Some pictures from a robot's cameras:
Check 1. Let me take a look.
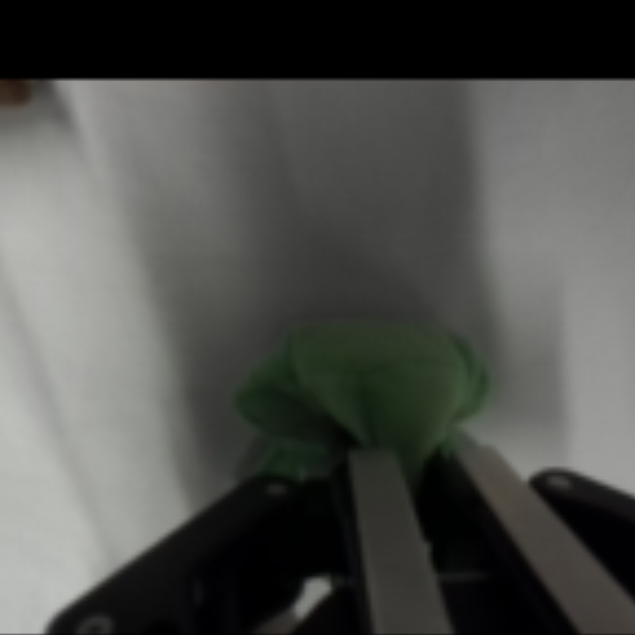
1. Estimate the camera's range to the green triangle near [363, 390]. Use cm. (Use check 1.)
13.5 centimetres
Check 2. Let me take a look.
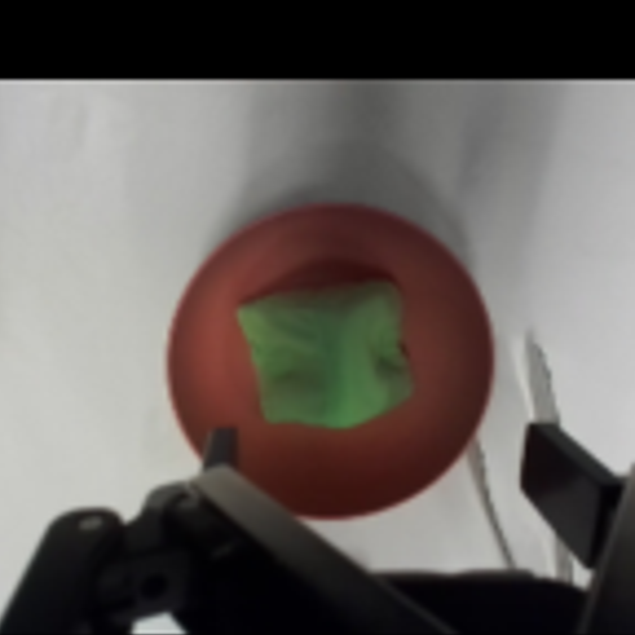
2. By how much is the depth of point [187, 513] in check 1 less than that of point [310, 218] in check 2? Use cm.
10.7 centimetres
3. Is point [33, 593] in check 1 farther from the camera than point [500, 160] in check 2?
no
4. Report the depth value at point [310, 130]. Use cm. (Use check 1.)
15.8 centimetres
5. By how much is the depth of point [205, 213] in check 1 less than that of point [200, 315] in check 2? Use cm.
14.2 centimetres
